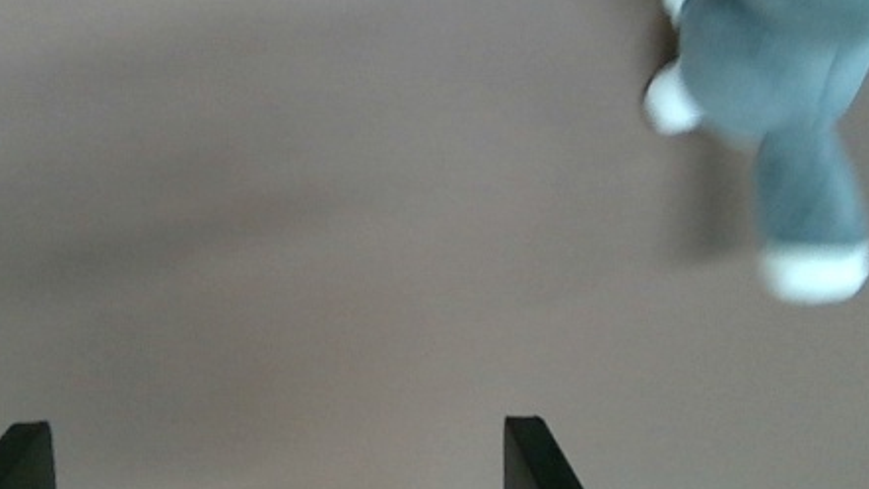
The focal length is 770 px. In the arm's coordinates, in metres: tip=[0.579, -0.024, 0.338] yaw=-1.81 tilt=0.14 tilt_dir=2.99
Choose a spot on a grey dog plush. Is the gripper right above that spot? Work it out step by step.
Grey dog plush: at (806, 10)
Going straight down, the gripper lands at: (301, 111)
Offset right in the picture: about 0.248 m
Offset up in the picture: about 0.072 m
Picture right, in the arm's axes = (cos(yaw), sin(yaw)) = (cos(-1.81), sin(-1.81)) = (-0.237, -0.972)
Picture up, in the arm's axes = (-sin(yaw), cos(yaw)) = (0.972, -0.237)
Move = offset right * picture right + offset up * picture up = 0.248 * (-0.237, -0.972) + 0.072 * (0.972, -0.237) = (0.011, -0.258) m
New position = tip + move = (0.579, -0.024) + (0.011, -0.258) = (0.590, -0.282) m
Length of the move = sqrt(0.011^2 + (-0.258)^2) = 0.258 m
Lined up (within 0.02 m)? 0.258 >= 0.02, so no
